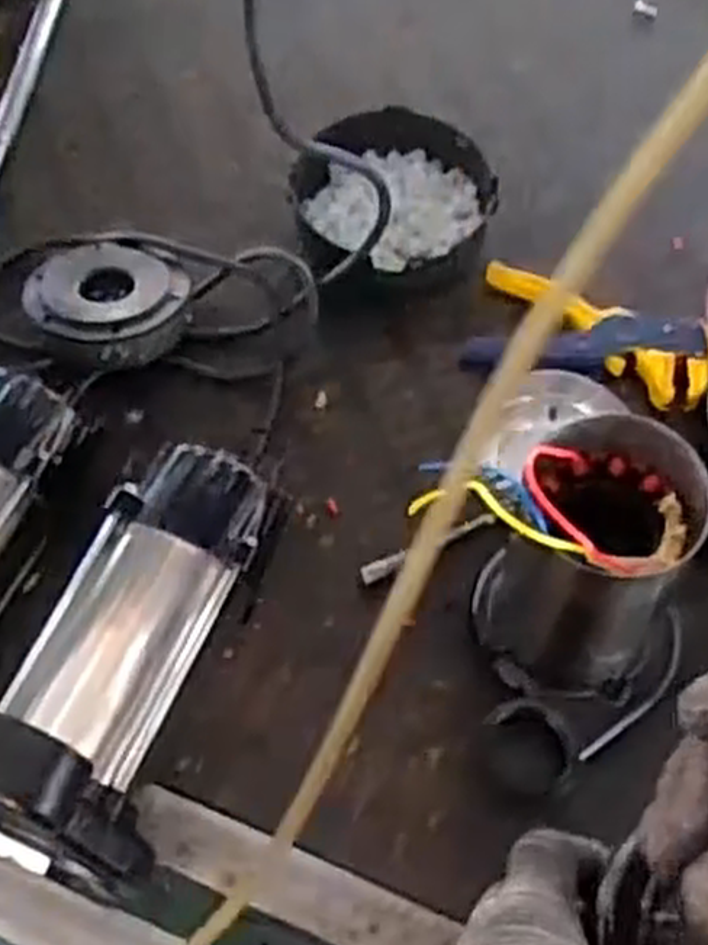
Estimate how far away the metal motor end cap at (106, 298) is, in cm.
78.8
